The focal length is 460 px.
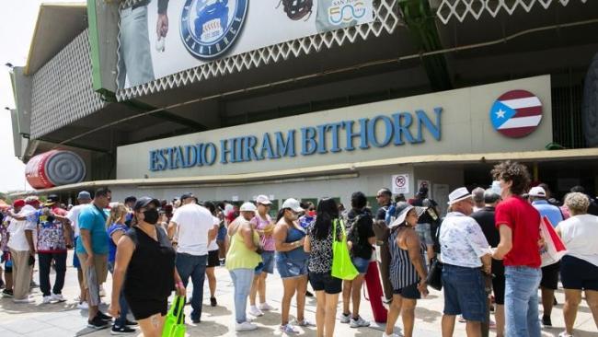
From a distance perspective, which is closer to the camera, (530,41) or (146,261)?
(146,261)

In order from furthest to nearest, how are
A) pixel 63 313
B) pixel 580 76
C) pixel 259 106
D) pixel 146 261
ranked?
pixel 259 106
pixel 580 76
pixel 63 313
pixel 146 261

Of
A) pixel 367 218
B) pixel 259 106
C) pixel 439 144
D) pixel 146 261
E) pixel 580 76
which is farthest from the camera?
pixel 259 106

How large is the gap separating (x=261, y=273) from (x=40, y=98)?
1027 inches

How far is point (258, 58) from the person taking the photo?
612 inches

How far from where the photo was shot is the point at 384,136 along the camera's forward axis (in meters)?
13.7

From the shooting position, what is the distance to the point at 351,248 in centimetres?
589

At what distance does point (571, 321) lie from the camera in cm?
538

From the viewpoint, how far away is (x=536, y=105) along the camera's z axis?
454 inches

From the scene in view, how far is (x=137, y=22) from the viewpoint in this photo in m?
19.3

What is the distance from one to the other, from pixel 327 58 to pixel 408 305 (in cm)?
1264

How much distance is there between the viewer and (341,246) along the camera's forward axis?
5148mm

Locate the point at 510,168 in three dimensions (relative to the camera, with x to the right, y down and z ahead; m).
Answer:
(1.98, 0.00, 4.28)

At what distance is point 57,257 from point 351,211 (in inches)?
209

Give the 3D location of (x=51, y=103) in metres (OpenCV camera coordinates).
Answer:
(-14.31, -3.74, 26.27)

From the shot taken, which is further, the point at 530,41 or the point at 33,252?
the point at 530,41

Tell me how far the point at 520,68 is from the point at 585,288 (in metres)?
12.5

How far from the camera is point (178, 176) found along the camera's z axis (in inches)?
755

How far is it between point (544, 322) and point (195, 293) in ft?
15.5

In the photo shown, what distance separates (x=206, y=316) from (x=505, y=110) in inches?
364

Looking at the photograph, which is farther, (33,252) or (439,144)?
(439,144)

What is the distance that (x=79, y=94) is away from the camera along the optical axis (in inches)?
917

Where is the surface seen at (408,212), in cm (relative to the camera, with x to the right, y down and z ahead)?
(121, 48, 501)
